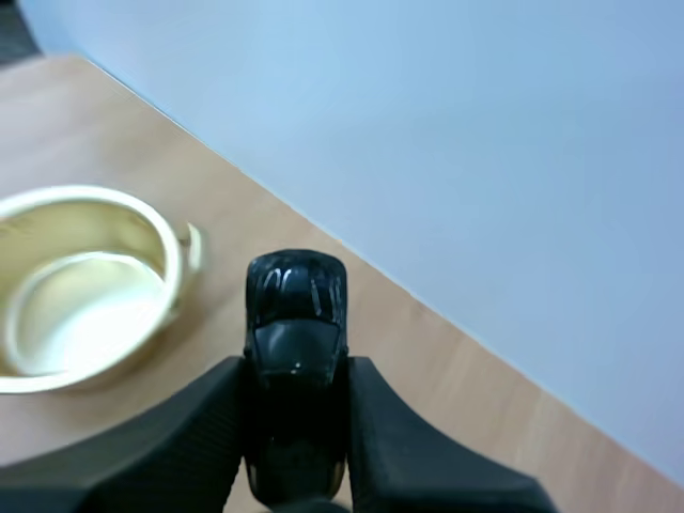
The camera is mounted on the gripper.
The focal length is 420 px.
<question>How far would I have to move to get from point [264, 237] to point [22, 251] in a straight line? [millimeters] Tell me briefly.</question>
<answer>Measured point to point, point [264, 237] and point [22, 251] are 200 millimeters apart.</answer>
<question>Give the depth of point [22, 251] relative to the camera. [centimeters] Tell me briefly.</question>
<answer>The range from the camera to point [22, 251] is 33.1 centimeters.</answer>
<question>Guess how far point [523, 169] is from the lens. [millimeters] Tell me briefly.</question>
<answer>From the viewpoint of this photo, point [523, 169] is 245 millimeters away.</answer>
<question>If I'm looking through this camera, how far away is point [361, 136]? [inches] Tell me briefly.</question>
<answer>The depth of point [361, 136] is 12.3 inches.</answer>
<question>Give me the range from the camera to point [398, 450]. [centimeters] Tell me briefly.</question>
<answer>The range from the camera to point [398, 450] is 6.4 centimeters.</answer>
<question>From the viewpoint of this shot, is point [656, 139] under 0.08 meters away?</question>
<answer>no</answer>
